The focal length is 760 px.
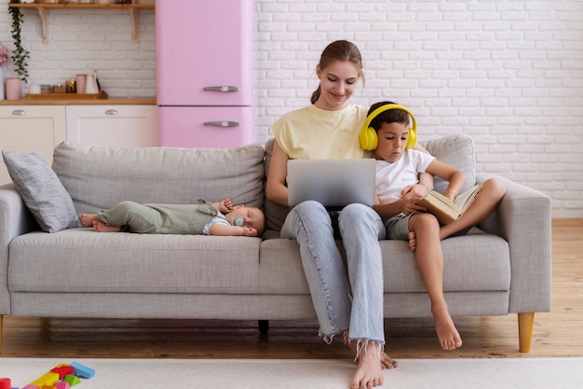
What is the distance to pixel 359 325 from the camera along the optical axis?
7.93 feet

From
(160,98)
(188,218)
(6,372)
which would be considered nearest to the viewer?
(6,372)

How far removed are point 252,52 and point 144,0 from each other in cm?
96

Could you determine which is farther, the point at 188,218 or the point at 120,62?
the point at 120,62

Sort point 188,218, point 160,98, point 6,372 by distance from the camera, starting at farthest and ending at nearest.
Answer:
1. point 160,98
2. point 188,218
3. point 6,372

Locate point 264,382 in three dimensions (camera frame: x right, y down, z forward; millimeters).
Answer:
(-88, 605, 2432)

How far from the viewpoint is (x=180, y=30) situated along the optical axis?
16.8 ft

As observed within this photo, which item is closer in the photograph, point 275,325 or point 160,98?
point 275,325

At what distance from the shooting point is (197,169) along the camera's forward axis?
10.7ft

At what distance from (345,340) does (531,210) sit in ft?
2.67

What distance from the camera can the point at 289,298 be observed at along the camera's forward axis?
2660 mm

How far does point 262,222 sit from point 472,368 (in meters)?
1.04

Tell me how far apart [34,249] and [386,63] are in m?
3.56

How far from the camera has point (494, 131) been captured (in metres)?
5.69

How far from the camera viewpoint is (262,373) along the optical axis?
252 cm

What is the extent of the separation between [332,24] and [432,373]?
11.9 feet

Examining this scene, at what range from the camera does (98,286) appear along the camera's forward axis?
2682 millimetres

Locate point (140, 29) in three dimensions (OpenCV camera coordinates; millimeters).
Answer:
(-1143, -1245, 5707)

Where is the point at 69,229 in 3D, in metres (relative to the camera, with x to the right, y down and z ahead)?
(-0.90, 0.14, 3.06)

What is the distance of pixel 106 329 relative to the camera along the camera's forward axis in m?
3.07

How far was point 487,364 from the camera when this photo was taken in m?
2.61

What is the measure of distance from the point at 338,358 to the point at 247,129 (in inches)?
109

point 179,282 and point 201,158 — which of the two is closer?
point 179,282
